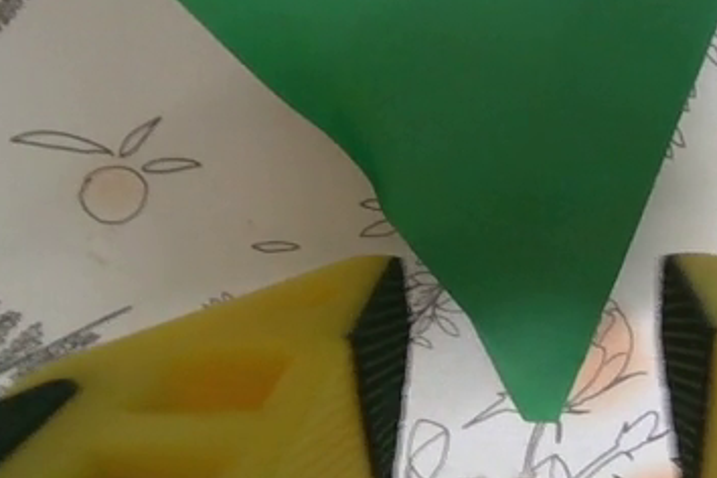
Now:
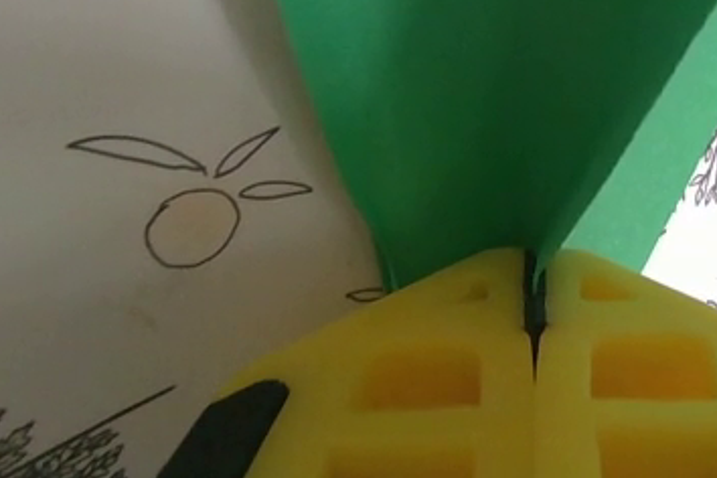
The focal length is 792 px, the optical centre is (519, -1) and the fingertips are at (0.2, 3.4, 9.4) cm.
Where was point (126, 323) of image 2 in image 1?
[85, 260]
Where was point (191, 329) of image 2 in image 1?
[132, 267]
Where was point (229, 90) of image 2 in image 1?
[117, 88]
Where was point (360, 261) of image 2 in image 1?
[264, 217]
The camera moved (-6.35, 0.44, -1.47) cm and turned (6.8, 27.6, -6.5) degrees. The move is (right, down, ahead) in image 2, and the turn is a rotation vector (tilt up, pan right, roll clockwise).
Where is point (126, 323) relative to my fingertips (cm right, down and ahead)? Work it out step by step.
In image 1: (85, 260)
Lens distortion: small
Without the rotation = (85, 260) rotated by (-6.8, -27.6, 6.5) degrees = (-805, 456)
Shift in x = -805 - 126 = -931 px
Pixels from centre = -805 - 519 = -1324 px
Depth = (focal length * move right - pixels from centre * move ahead) / shift = (792 * (-6.35) - (-1324) * (-1.47)) / (-931) = (-5029.2 - 1946.28) / (-931) = -6975.48 / (-931) = 7.5 cm
Right of the camera = (x - centre x) * depth / focal length = (126 - 519) * 7.5 / 792 = -3.7 cm
Down from the camera = (y - centre y) * depth / focal length = (323 - (-1)) * 7.5 / 792 = 3.1 cm
Offset = (right, down, depth) - fingertips = (-3.7, 3.1, 7.5) - (0.2, 3.4, 9.4) = (-3.9, -0.3, -1.9) cm
Would the fingertips close on that exact spot? maybe
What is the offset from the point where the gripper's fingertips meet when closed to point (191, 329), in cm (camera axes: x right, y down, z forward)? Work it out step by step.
In image 1: (132, 267)
Lens distortion: small
Without the rotation = (132, 267) rotated by (-6.8, -27.6, 6.5) degrees = (-682, 459)
Shift in x = -682 - 191 = -873 px
Pixels from centre = -682 - 519 = -1201 px
Depth = (focal length * move right - pixels from centre * move ahead) / shift = (792 * (-6.35) - (-1201) * (-1.47)) / (-873) = (-5029.2 - 1765.47) / (-873) = -6794.67 / (-873) = 7.8 cm
Right of the camera = (x - centre x) * depth / focal length = (191 - 519) * 7.8 / 792 = -3.2 cm
Down from the camera = (y - centre y) * depth / focal length = (329 - (-1)) * 7.8 / 792 = 3.2 cm
Offset = (right, down, depth) - fingertips = (-3.2, 3.2, 7.8) - (0.2, 3.4, 9.4) = (-3.4, -0.2, -1.6) cm
Would the fingertips close on that exact spot? maybe
